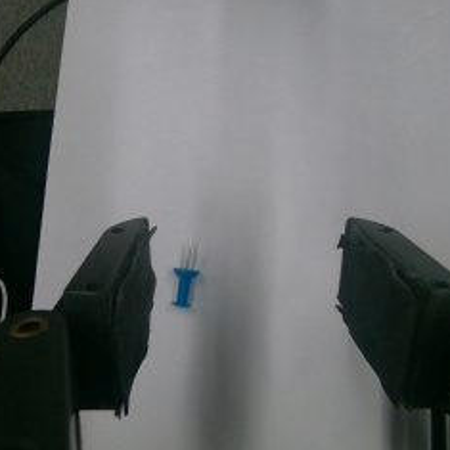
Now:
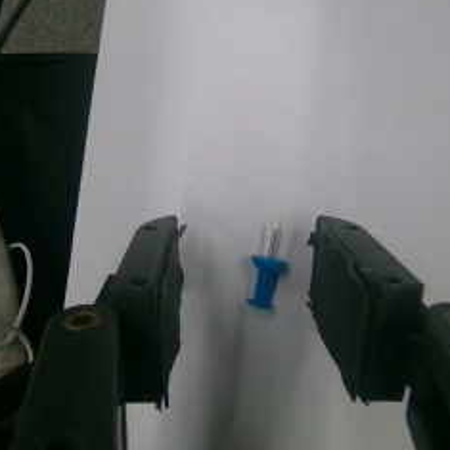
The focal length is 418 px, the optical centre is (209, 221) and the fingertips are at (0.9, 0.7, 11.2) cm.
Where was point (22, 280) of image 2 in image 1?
out of view
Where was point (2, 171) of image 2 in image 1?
out of view
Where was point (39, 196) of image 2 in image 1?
[12, 237]
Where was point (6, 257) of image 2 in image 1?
out of view
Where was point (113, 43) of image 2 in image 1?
[71, 93]
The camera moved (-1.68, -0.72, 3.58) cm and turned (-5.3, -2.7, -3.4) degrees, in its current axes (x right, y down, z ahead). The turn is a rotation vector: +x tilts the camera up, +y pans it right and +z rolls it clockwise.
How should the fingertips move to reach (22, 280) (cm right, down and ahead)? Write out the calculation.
In image 1: out of view, so can't triangulate
Depth by eye ≈ 19.0 cm
Right of the camera = (x - centre x) × depth / focal length = (22 - 209) × 19.0 / 418 = -8.5 cm
Down from the camera = (y - centre y) × depth / focal length = (280 - 221) × 19.0 / 418 = 2.7 cm
Offset = (right, down, depth) - fingertips = (-8.5, 2.7, 19.0) - (0.9, 0.7, 11.2) = (-9.4, 2.0, 7.8) cm
Is that point where the fingertips would close? no
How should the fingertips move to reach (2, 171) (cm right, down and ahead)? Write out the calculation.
In image 1: out of view, so can't triangulate
Depth by eye ≈ 21.4 cm
Right of the camera = (x - centre x) × depth / focal length = (2 - 209) × 21.4 / 418 = -10.6 cm
Down from the camera = (y - centre y) × depth / focal length = (171 - 221) × 21.4 / 418 = -2.6 cm
Offset = (right, down, depth) - fingertips = (-10.6, -2.6, 21.4) - (0.9, 0.7, 11.2) = (-11.5, -3.3, 10.2) cm
Is that point where the fingertips would close? no
